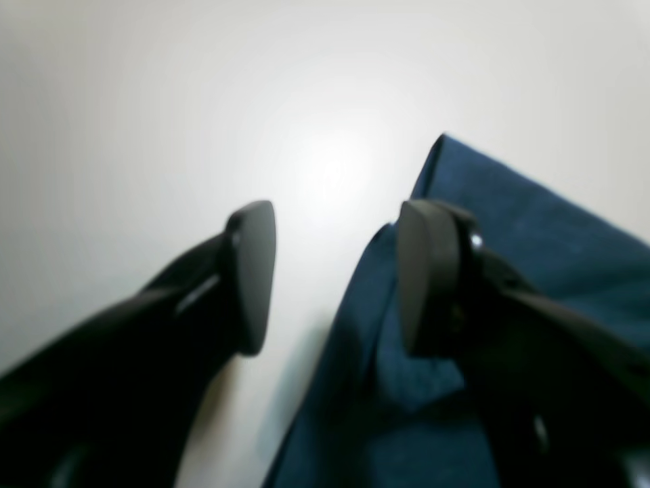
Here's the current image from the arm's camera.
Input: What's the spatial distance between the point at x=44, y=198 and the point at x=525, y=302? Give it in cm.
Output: 18.3 cm
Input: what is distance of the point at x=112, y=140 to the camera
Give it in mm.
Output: 171 mm
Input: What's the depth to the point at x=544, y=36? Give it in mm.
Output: 235 mm
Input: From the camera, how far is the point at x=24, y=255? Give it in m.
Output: 0.150 m
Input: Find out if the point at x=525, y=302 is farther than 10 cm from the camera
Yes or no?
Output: no
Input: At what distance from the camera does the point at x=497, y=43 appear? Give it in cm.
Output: 22.7 cm
